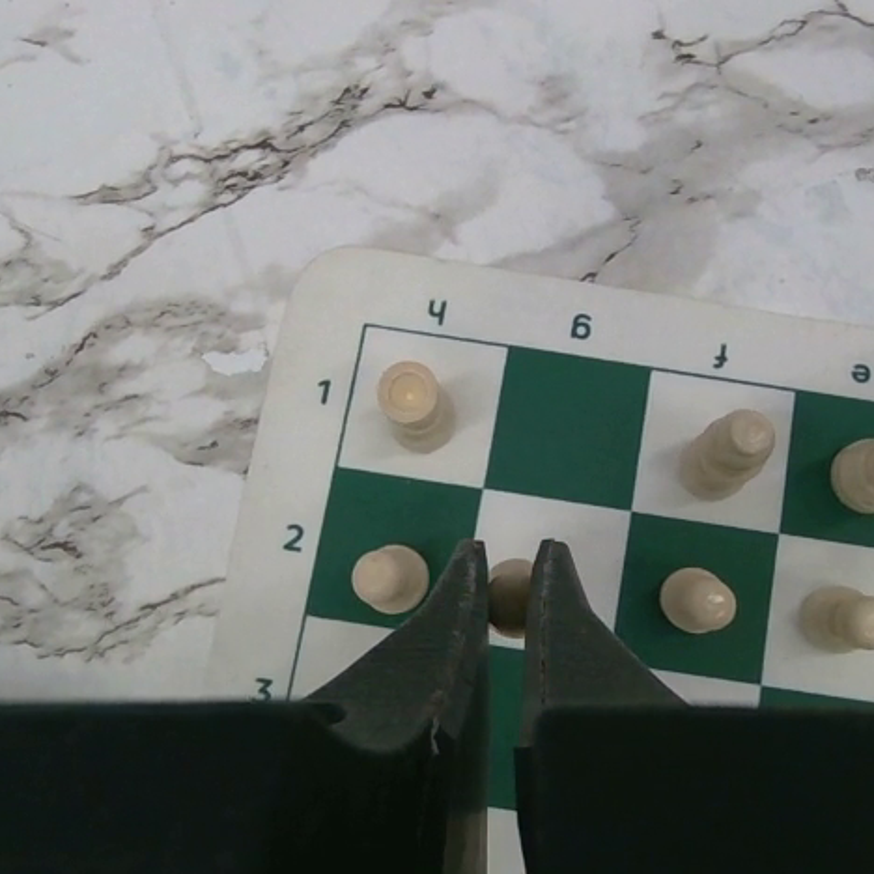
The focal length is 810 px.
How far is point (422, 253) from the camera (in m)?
0.213
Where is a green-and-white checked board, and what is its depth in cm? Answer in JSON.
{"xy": [591, 372], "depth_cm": 20.7}
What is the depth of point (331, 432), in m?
0.203
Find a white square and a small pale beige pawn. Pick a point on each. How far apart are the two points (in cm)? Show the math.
White square: at (690, 402), depth ≈ 20.6 cm
Small pale beige pawn: at (695, 596), depth ≈ 18.3 cm
Gap across the image ≈ 4.5 cm
Depth gap = 20.6 - 18.3 = 2.3 cm
Distance = √(gap across the image² + depth gap²) = √(4.5² + 2.3²) = 5.1 cm
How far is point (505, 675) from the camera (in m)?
0.090
